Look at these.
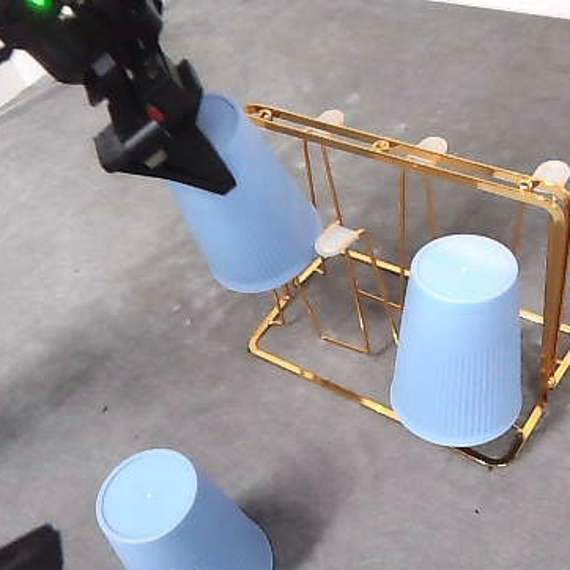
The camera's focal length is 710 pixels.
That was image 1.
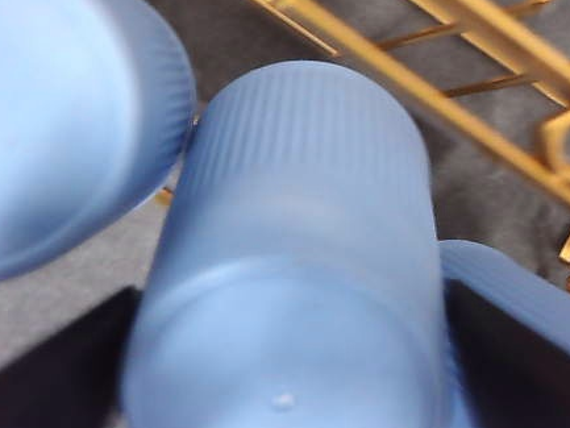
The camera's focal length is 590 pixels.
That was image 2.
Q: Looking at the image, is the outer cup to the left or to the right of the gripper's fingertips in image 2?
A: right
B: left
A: B: left
